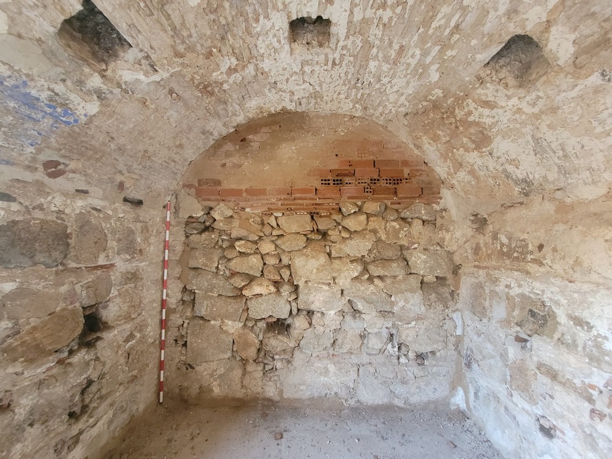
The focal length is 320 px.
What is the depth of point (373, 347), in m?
3.25
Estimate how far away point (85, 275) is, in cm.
248.9
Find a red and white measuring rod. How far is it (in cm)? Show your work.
Location: (163, 309)
Edges: (161, 403), (168, 201)
Apparent size = sqrt((168 - 161)^2 + (403 - 201)^2) = 202 px
Actual size ≈ 200.1 cm
Depth = focal length * actual size / apparent size = 320 * 200.1 / 202 = 317.0 cm
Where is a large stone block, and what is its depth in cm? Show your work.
Location: (210, 283)
Edges: (189, 277), (240, 292)
Apparent size = sqrt((240 - 189)^2 + (292 - 277)^2) = 53 px
Actual size ≈ 52.8 cm
Depth = focal length * actual size / apparent size = 320 * 52.8 / 53 = 318.8 cm
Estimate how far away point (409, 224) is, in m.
3.27
